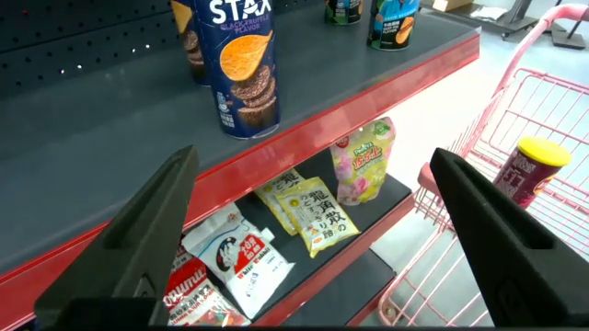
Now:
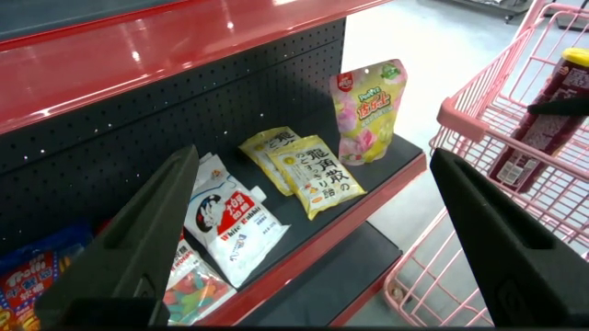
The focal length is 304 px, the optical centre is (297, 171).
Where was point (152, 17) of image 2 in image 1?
[207, 177]
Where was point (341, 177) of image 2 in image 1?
[339, 219]
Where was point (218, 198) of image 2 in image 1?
[234, 240]
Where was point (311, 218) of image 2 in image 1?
[313, 256]
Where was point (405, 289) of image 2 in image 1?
[397, 308]
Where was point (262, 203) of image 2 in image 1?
[271, 243]
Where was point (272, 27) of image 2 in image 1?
[284, 162]
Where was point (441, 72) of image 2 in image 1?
[439, 90]
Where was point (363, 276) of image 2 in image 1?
[359, 296]
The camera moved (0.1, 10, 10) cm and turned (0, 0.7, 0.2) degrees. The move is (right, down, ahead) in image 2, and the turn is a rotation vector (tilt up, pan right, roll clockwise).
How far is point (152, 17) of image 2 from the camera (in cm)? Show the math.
In image 1: (207, 177)
Lens distortion: small
Corrected for the turn = (207, 177) rotated by (0, -0.7, -0.2) degrees = (203, 177)
Disparity in y = 177 - 17 = 160 px
Pixels from centre = 177 - 171 = 6 px
Depth = (focal length · move down - pixels from centre · move ahead) / disparity = (304 · 10 - 6 · 10) / 160 = (3040 - 60) / 160 = 2980 / 160 = 18.6 cm
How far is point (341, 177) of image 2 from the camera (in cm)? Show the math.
In image 1: (339, 219)
Lens distortion: small
Corrected for the turn = (339, 219) rotated by (0, -0.7, -0.2) degrees = (335, 219)
Disparity in y = 219 - 177 = 42 px
Pixels from centre = 219 - 171 = 48 px
Depth = (focal length · move down - pixels from centre · move ahead) / disparity = (304 · 10 - 48 · 10) / 42 = (3040 - 480) / 42 = 2560 / 42 = 61.0 cm
